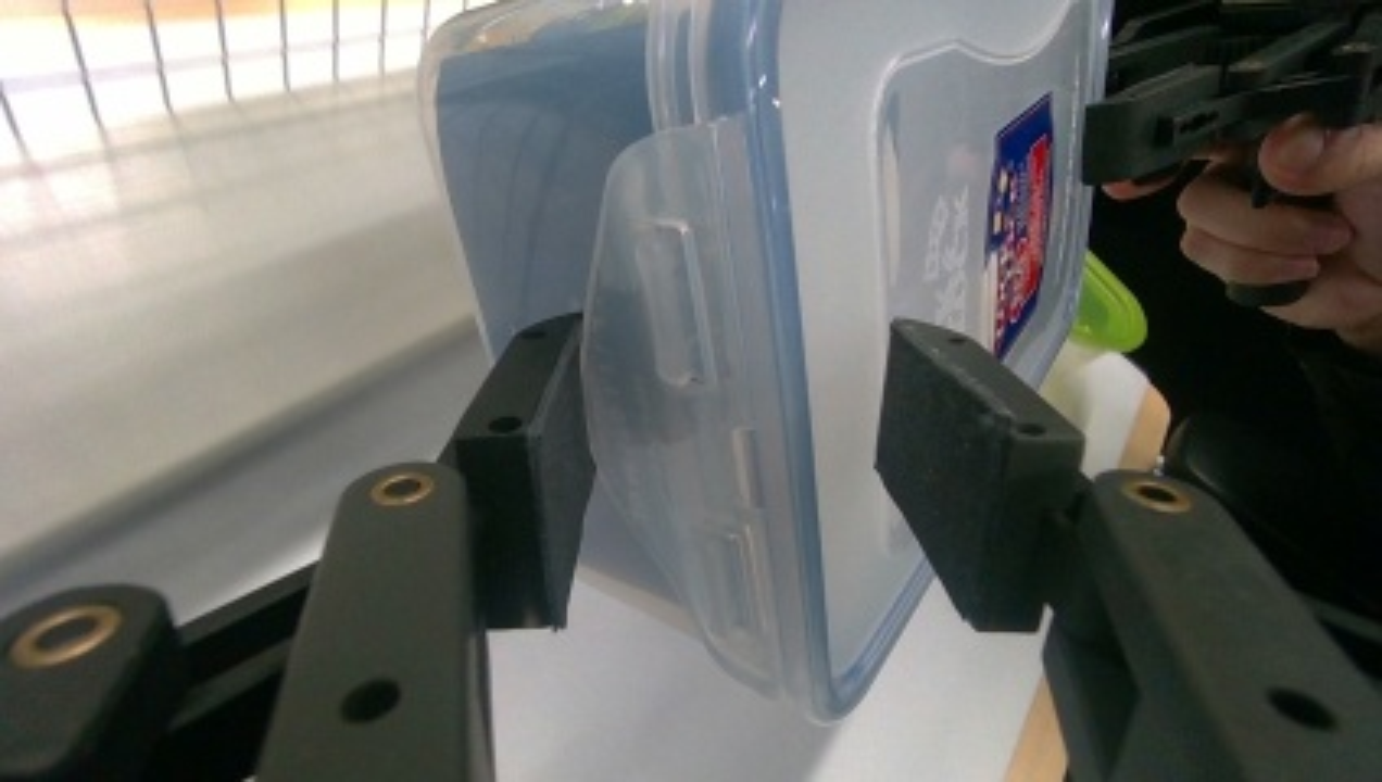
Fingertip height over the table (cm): 14
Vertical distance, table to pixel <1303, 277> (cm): 16
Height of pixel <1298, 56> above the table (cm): 21
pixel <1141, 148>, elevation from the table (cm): 17
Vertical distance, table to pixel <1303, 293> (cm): 15
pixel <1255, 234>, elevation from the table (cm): 16
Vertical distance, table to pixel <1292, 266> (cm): 16
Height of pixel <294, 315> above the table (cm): 0
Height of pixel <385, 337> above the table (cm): 0
